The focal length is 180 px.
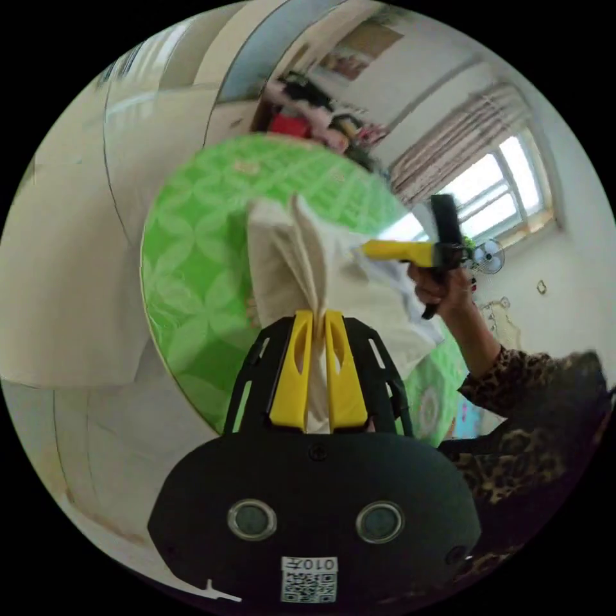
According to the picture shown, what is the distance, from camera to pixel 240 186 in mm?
255

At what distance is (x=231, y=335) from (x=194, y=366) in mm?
49

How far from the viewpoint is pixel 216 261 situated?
0.194 meters

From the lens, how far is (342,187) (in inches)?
17.36

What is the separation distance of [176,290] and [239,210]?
155mm

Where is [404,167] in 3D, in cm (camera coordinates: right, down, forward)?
(95.5, -148.1, 129.4)

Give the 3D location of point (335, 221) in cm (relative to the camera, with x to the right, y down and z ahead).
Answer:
(5.5, -19.5, 34.8)

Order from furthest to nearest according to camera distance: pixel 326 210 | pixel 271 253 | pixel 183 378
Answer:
pixel 326 210 > pixel 271 253 > pixel 183 378

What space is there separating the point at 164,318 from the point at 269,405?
0.512ft

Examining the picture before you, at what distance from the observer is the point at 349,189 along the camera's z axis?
461 millimetres

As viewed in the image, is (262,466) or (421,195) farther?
(421,195)

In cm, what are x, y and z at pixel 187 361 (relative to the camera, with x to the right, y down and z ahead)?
(-11.8, 4.5, 14.6)

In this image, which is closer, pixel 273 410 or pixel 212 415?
pixel 273 410

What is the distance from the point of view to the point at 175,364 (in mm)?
140

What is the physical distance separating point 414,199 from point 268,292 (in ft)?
7.382

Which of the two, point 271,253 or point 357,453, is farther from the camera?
point 271,253

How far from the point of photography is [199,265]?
18.2 centimetres

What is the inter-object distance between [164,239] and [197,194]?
0.329 feet

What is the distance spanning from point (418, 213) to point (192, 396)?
2770mm

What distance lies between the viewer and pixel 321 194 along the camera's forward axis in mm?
364

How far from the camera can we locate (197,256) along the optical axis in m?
0.184

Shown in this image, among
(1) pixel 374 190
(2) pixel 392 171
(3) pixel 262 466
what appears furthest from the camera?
(2) pixel 392 171

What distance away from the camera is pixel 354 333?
4.02 inches
